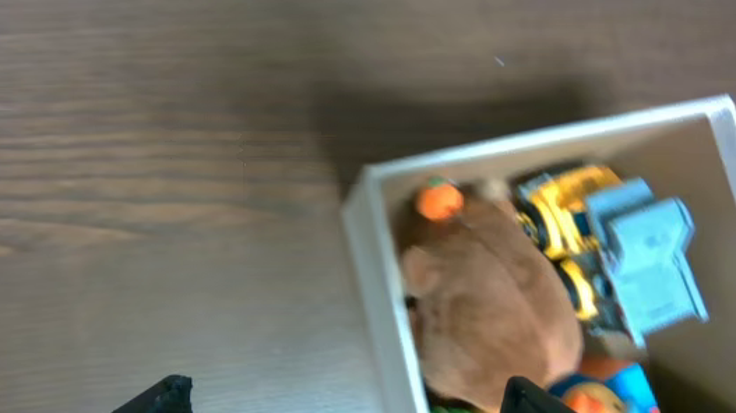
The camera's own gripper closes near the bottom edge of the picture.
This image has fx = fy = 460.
[request] Along the gripper's forward direction, how far do the fingertips have left to the toy truck @ (613, 233)? Tell me briefly.
[reply] 13.6cm ahead.
[request] How far ahead of your fingertips is the container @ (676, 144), counting only the way the gripper faces? Tell me briefly.
[reply] About 17.1cm, forward only.
[request] Vertical misalignment, gripper frame, to the container: how much and which way? Answer in a sentence.
[reply] I'd say 1.2cm up.
[request] State whether the container appears left or right of the gripper. Answer in a sentence.
[reply] I'd say right.
[request] Which way is the toy truck @ (613, 233) from the fingertips, left or right, and how far? Answer in a sentence.
[reply] It comes to 13.9cm right.
